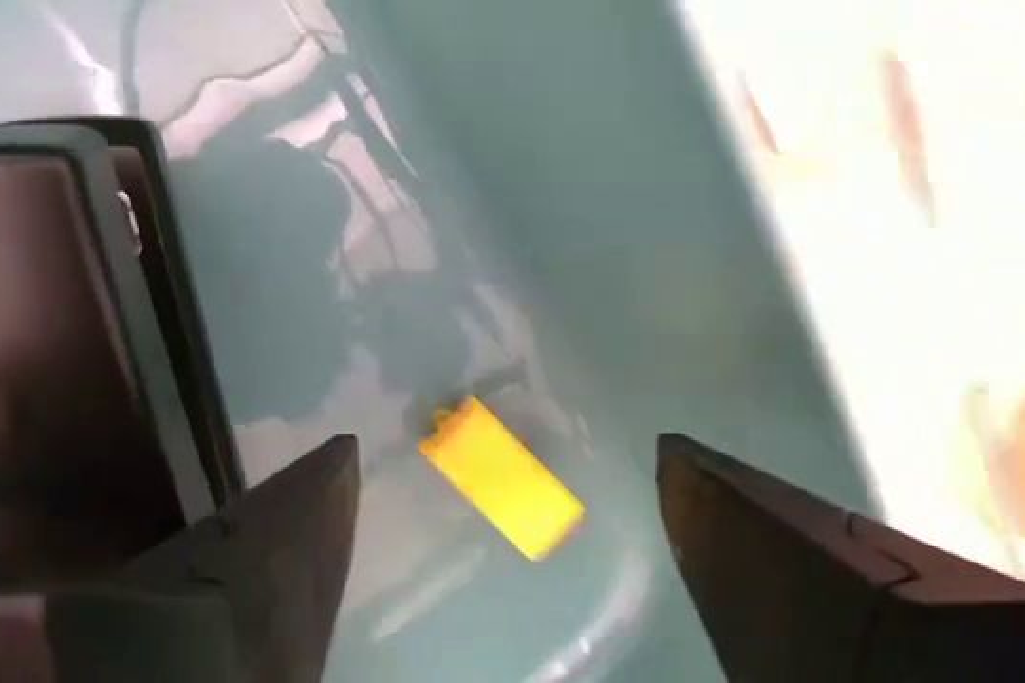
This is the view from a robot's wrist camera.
Prompt: Hey, how wide's the small yellow block? Reply in plain English.
Response: Maybe 1.9 centimeters.

Prompt: What does the small yellow block measure lengthwise? Reply in plain English.
Response: Roughly 4.3 centimeters.

Prompt: i need the depth for the dark bar-shaped Stapler
Reply in plain English.
Response: Maybe 7.2 centimeters.

Prompt: Looking at this photo, what's the depth of the small yellow block? Reply in plain English.
Response: 14.7 centimeters from the camera.

